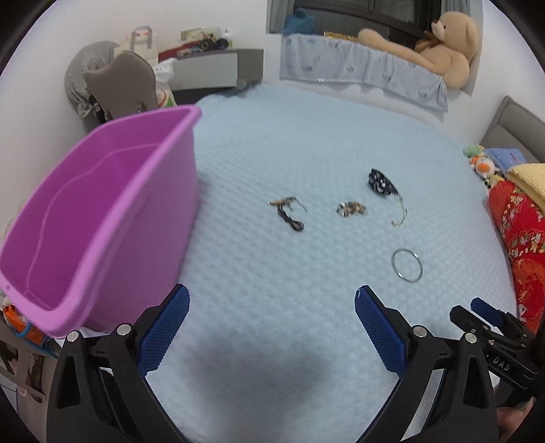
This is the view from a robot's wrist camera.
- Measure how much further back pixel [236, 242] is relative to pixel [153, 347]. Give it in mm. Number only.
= 272
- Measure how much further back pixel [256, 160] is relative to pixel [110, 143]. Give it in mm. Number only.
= 199
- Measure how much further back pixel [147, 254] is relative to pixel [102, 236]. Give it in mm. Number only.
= 78
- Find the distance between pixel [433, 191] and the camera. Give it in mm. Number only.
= 491
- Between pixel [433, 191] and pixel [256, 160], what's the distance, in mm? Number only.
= 534
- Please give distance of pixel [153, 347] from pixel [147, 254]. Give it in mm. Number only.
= 148
